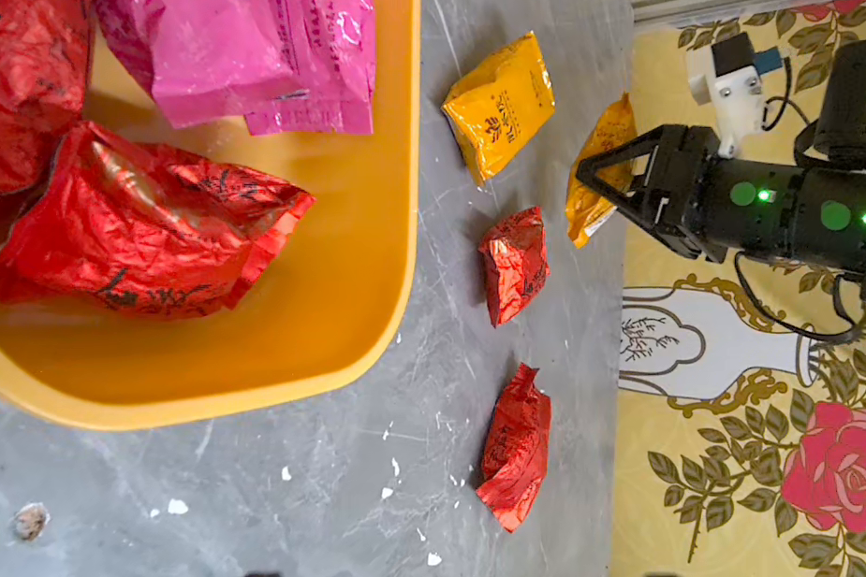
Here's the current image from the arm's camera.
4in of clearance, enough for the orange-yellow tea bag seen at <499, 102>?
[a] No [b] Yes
b
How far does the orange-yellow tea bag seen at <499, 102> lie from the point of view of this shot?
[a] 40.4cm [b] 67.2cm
a
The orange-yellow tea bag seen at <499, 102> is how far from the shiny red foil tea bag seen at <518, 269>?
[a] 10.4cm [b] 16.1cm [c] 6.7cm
a
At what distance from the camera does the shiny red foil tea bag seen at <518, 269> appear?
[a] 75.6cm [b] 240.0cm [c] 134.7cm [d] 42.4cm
d
